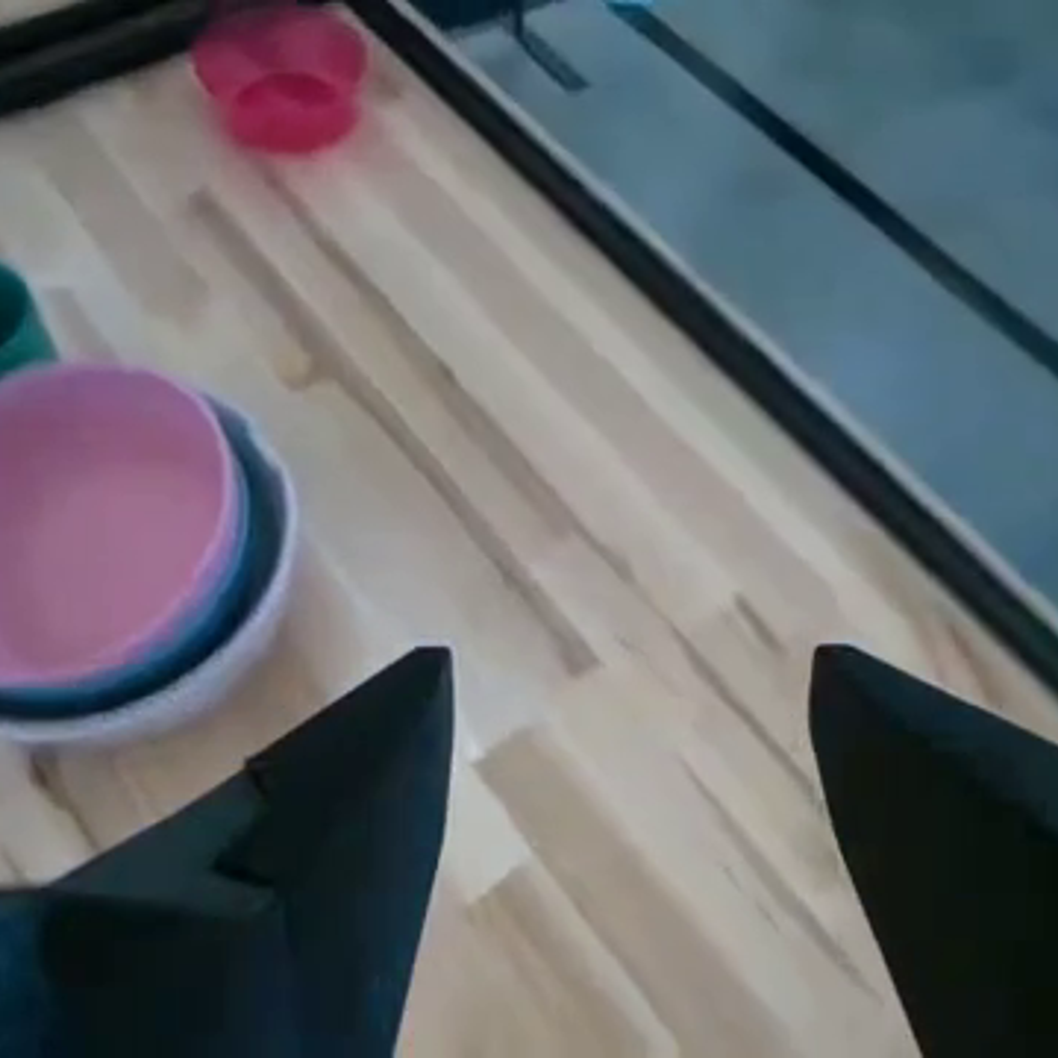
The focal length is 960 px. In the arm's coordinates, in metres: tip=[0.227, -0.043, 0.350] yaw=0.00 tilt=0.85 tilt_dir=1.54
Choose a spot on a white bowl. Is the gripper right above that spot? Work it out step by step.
White bowl: at (192, 695)
Where the gripper would land: (544, 951)
Offset right in the picture ≈ -0.153 m
Offset up in the picture ≈ 0.094 m
Picture right, in the arm's axes = (cos(yaw), sin(yaw)) = (cos(0.00), sin(0.00)) = (1.000, 0.000)
Picture up, in the arm's axes = (-sin(yaw), cos(yaw)) = (0.000, 1.000)
Move = offset right × picture right + offset up × picture up = -0.153 × (1.000, 0.000) + 0.094 × (0.000, 1.000) = (-0.153, 0.094) m
New position = tip + move = (0.227, -0.043) + (-0.153, 0.094) = (0.074, 0.051) m
Distance to move = √((-0.153)² + 0.094²) = 0.180 m
Lined up (within 0.02 m)? 0.180 ≥ 0.02, so no
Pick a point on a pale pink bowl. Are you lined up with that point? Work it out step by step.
Pale pink bowl: at (57, 556)
Where the gripper would land: (544, 951)
Offset right in the picture ≈ -0.236 m
Offset up in the picture ≈ 0.168 m
Picture right, in the arm's axes = (cos(yaw), sin(yaw)) = (cos(0.00), sin(0.00)) = (1.000, 0.000)
Picture up, in the arm's axes = (-sin(yaw), cos(yaw)) = (0.000, 1.000)
Move = offset right × picture right + offset up × picture up = -0.236 × (1.000, 0.000) + 0.168 × (0.000, 1.000) = (-0.236, 0.168) m
New position = tip + move = (0.227, -0.043) + (-0.236, 0.168) = (-0.009, 0.125) m
Distance to move = √((-0.236)² + 0.168²) = 0.290 m
Lined up (within 0.02 m)? 0.290 ≥ 0.02, so no
